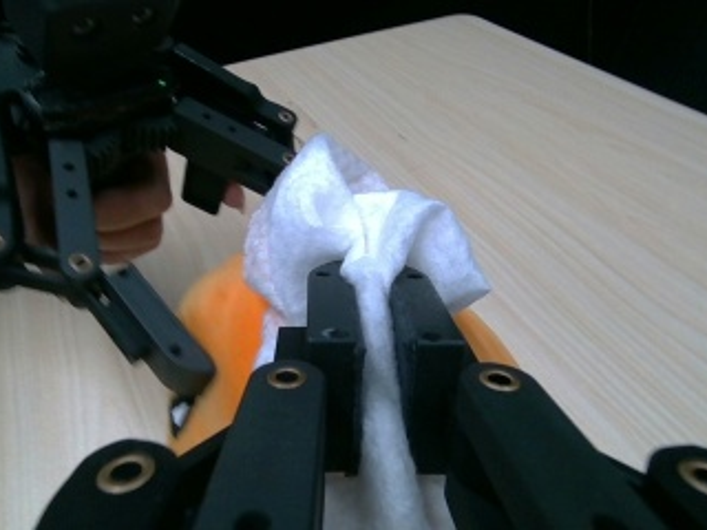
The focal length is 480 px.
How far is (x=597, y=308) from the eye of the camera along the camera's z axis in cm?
28.7

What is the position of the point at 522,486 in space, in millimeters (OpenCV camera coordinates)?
(17, 23, 50)

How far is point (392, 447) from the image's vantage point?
0.248 ft

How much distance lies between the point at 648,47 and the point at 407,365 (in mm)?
1709

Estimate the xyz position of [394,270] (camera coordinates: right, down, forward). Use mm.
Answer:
(8, 1, 93)

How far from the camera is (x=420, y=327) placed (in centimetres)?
7.7

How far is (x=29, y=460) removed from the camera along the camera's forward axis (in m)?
0.209

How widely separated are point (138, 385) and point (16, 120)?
0.146 m

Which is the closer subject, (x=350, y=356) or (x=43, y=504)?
(x=350, y=356)

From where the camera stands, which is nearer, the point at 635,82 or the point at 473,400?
the point at 473,400

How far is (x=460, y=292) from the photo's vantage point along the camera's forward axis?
115 mm

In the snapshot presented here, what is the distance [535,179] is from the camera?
376 millimetres

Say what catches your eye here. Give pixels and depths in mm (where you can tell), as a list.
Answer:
- orange ball (215, 316)
- white tissue (367, 235): 92 mm

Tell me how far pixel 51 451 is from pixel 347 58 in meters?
0.478

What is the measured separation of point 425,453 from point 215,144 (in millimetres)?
134

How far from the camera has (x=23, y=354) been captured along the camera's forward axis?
24.9cm

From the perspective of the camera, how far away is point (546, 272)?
0.306m
